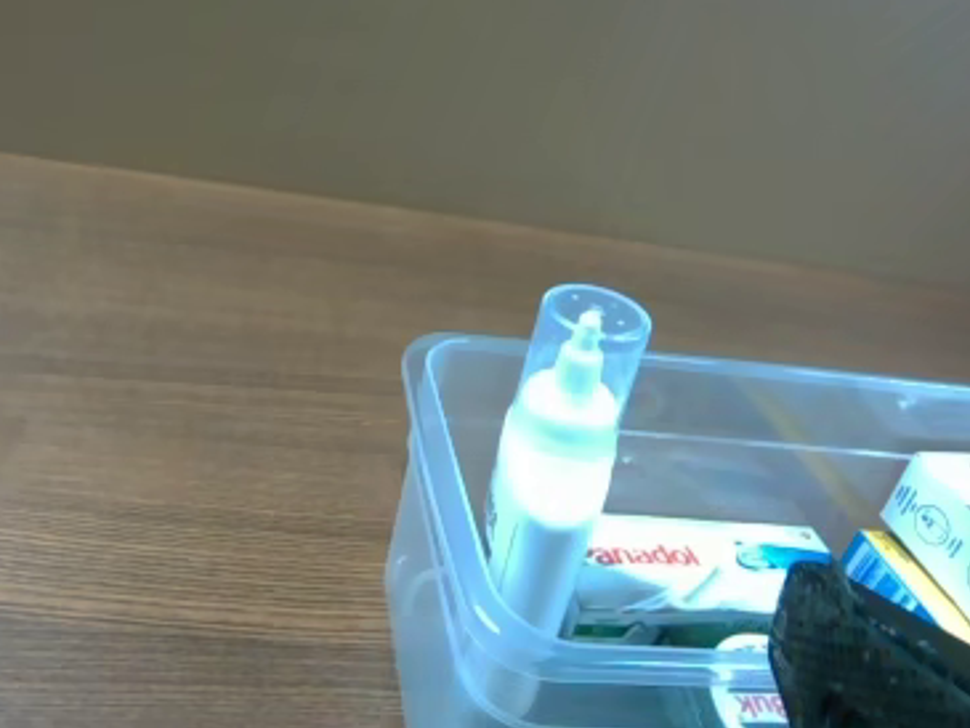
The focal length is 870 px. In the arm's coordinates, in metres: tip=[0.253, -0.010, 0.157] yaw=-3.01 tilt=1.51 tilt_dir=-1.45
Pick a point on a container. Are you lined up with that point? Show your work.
Container: pixel (758, 442)
Going straight down, the gripper lands: below the image
Gap right in the image ≈ 0.176 m
Gap up in the image ≈ 0.199 m
Image right, in the arm's axes = (cos(yaw), sin(yaw)) = (cos(-3.01), sin(-3.01)) = (-0.991, -0.131)
Image up, in the arm's axes = (-sin(yaw), cos(yaw)) = (0.131, -0.991)
Move = gap right × image right + gap up × image up = 0.176 × (-0.991, -0.131) + 0.199 × (0.131, -0.991) = (-0.148, -0.220) m
Target = tip + move = (0.253, -0.010) + (-0.148, -0.220) = (0.105, -0.230) m
Distance to move = √((-0.148)² + (-0.220)²) = 0.265 m
Lined up (within 0.02 m)? 0.265 ≥ 0.02, so no
